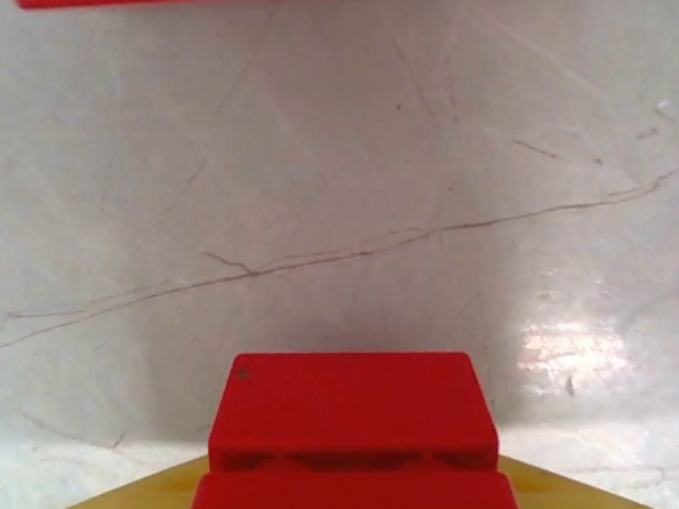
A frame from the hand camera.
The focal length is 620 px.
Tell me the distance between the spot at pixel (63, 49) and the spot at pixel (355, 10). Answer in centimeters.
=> ~3.8 cm
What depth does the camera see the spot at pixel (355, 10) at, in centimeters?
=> ~7.9 cm
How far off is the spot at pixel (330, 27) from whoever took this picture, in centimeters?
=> ~8.0 cm
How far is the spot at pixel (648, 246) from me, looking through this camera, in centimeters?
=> ~9.1 cm
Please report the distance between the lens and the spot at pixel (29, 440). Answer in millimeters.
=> ~102 mm
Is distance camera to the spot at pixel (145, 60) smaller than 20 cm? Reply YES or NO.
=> YES
